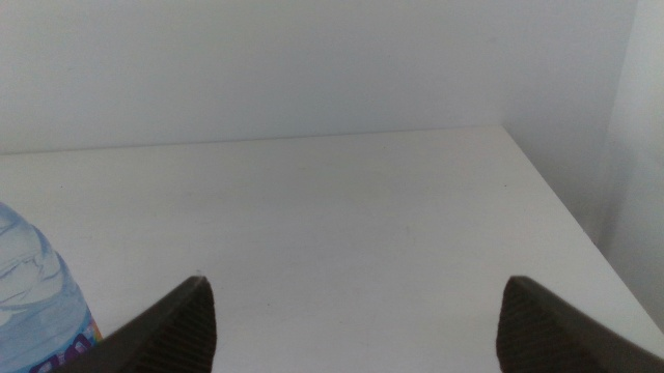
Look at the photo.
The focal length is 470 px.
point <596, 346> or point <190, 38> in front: point <596, 346>
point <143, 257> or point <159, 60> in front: point <143, 257>
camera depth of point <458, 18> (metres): 0.565
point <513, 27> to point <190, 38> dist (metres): 0.392
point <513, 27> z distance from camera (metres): 0.571
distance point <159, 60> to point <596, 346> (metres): 0.595
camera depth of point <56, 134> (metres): 0.635
